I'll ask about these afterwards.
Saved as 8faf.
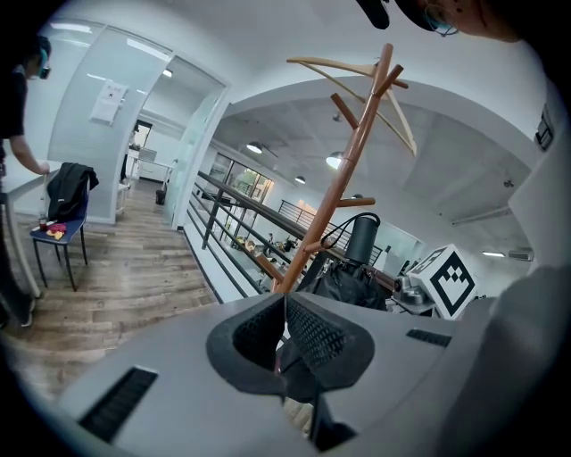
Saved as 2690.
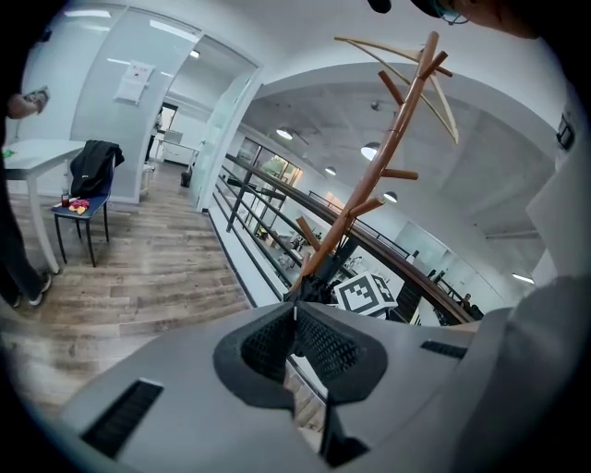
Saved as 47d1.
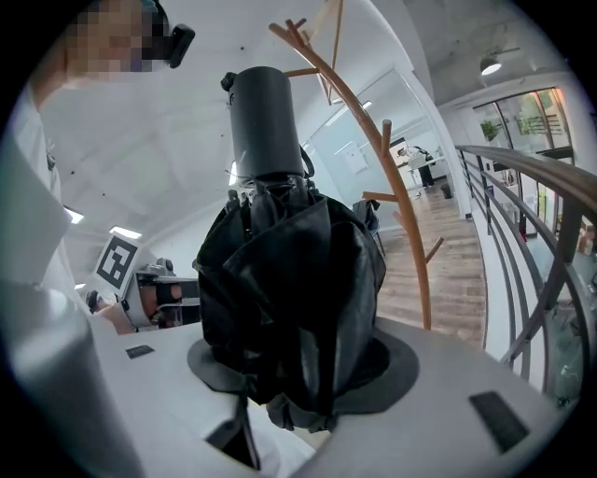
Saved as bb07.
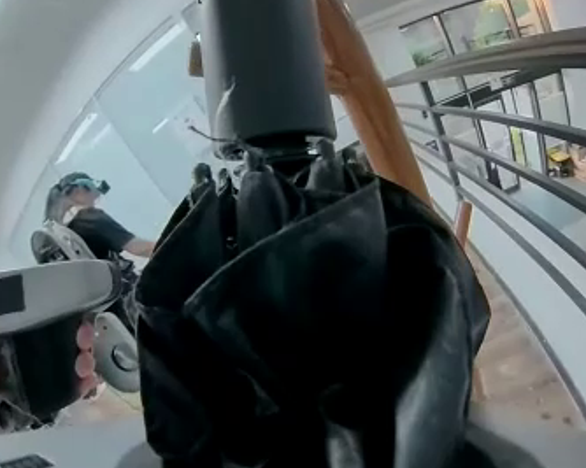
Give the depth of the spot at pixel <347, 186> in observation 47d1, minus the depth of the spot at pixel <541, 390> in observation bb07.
211 cm

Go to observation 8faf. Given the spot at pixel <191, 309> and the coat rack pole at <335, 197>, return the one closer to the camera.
the coat rack pole at <335, 197>

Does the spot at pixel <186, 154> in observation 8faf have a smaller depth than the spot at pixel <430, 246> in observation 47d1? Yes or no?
no

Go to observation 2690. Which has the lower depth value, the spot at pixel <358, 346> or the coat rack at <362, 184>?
the spot at pixel <358, 346>

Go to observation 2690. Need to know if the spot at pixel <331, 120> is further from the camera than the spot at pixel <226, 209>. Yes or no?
yes

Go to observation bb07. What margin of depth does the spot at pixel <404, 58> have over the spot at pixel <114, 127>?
about 193 cm

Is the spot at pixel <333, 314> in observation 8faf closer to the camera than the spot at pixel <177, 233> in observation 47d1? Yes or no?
yes

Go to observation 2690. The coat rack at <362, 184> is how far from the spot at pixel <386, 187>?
about 540 cm

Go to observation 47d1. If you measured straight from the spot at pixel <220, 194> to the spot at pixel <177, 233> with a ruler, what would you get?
about 198 cm

